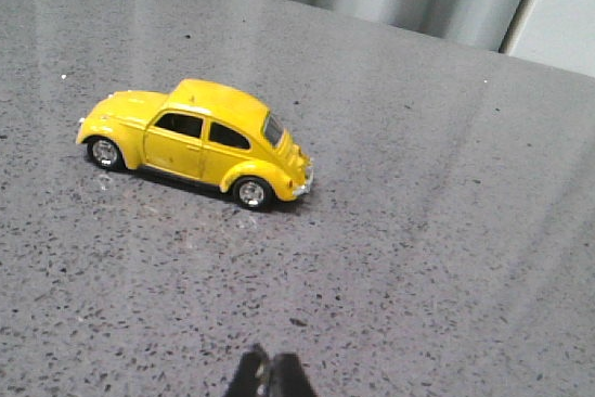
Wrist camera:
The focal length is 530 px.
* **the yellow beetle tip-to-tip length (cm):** 10
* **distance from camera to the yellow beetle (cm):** 23
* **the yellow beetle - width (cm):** 5
